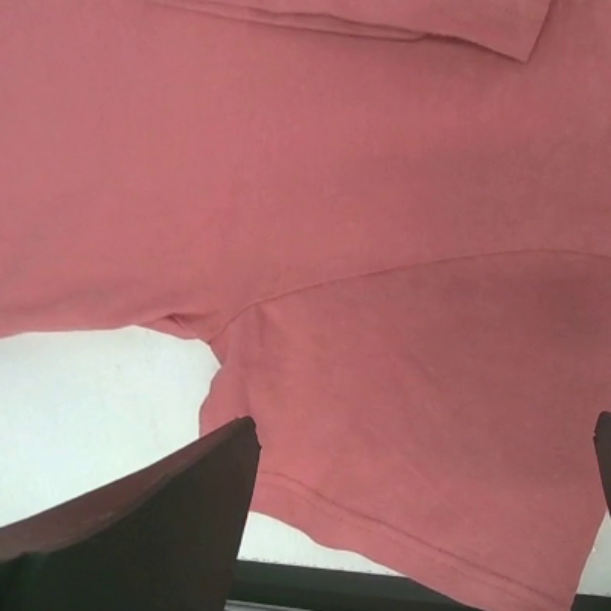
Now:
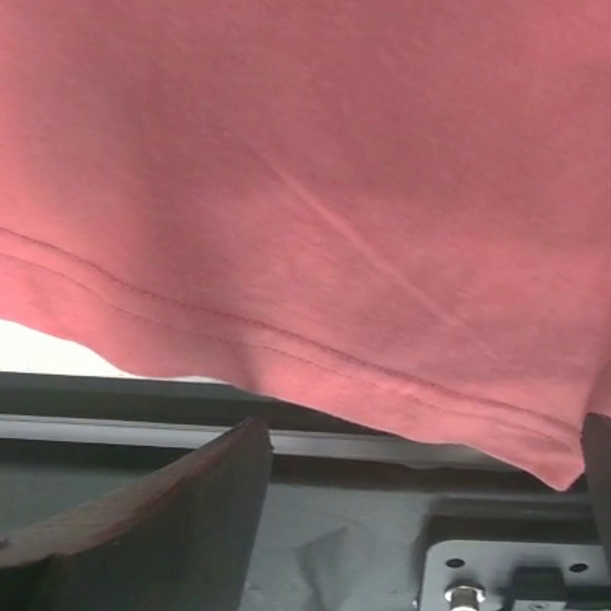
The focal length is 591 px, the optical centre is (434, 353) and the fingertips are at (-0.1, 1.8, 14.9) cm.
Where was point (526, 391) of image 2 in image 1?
[514, 566]
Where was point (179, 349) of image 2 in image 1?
[344, 533]
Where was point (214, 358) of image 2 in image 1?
[358, 540]
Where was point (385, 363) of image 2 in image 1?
[438, 545]
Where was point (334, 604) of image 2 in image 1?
out of view
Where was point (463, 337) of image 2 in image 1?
[474, 530]
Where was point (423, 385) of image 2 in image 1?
[458, 559]
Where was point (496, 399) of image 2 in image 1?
[499, 572]
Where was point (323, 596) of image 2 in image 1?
out of view
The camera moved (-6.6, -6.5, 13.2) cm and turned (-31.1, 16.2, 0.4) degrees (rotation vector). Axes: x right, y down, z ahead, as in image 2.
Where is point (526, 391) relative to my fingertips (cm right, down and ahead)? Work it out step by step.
In image 1: (514, 566)
Lens distortion: small
Corrected for the turn = (514, 566) rotated by (31.1, -16.2, -0.4) degrees = (342, 233)
Shift in x = 342 - 526 = -184 px
Pixels from centre = 342 - 434 = -92 px
Depth = (focal length * move right - pixels from centre * move ahead) / shift = (591 * (-6.6) - (-92) * 13.2) / (-184) = (-3900.6 - (-1214.4)) / (-184) = -2686.2 / (-184) = 14.6 cm
Right of the camera = (x - centre x) * depth / focal length = (526 - 434) * 14.6 / 591 = 2.3 cm
Down from the camera = (y - centre y) * depth / focal length = (391 - 353) * 14.6 / 591 = 0.9 cm
From the fingertips = (right, down, depth) - fingertips = (2.3, 0.9, 14.6) - (-0.1, 1.8, 14.9) = (2.4, -0.9, -0.3) cm
Is that point where the fingertips would close? maybe
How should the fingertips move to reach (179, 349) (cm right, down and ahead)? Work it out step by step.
In image 1: (344, 533)
Lens distortion: small
Corrected for the turn = (344, 533) rotated by (31.1, -16.2, -0.4) degrees = (159, 204)
Shift in y = 204 - 349 = -145 px
Pixels from centre = 204 - 353 = -149 px
Depth = (focal length * move down - pixels from centre * move ahead) / shift = (591 * (-6.5) - (-149) * 13.2) / (-145) = (-3841.5 - (-1966.8)) / (-145) = -1874.7 / (-145) = 12.9 cm
Right of the camera = (x - centre x) * depth / focal length = (179 - 434) * 12.9 / 591 = -5.6 cm
Down from the camera = (y - centre y) * depth / focal length = (349 - 353) * 12.9 / 591 = -0.1 cm
From the fingertips = (right, down, depth) - fingertips = (-5.6, -0.1, 12.9) - (-0.1, 1.8, 14.9) = (-5.5, -1.9, -2.0) cm
Is that point where the fingertips would close? no
